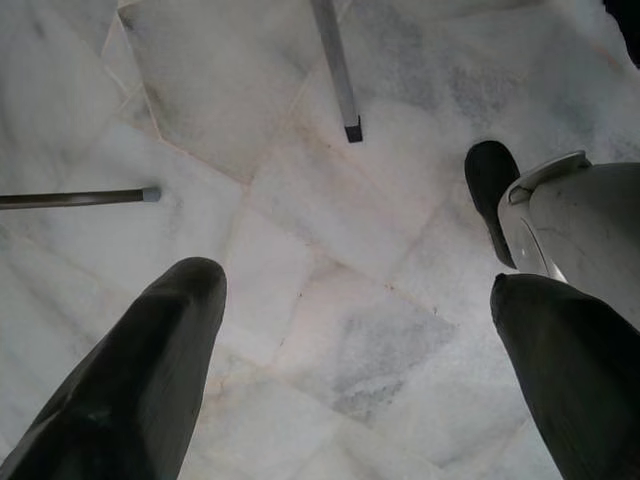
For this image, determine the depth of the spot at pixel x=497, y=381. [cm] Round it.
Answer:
Roughly 66 centimeters.
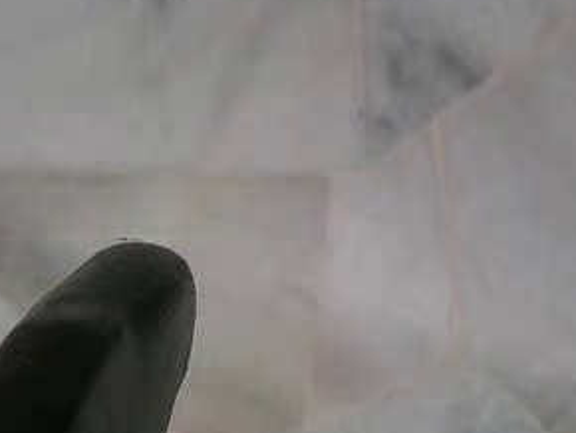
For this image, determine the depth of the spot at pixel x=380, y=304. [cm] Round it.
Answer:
Roughly 65 centimeters.
